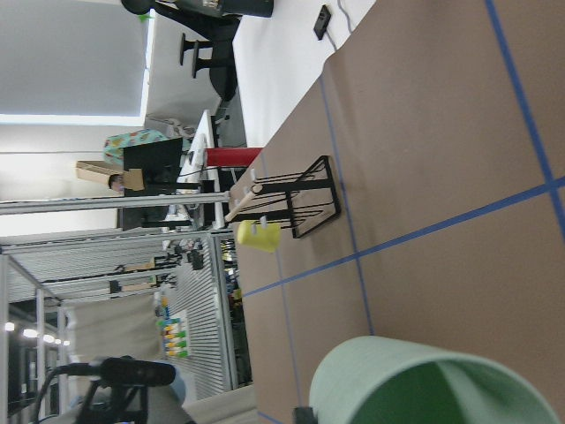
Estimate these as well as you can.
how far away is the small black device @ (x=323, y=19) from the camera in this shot 107.4 cm
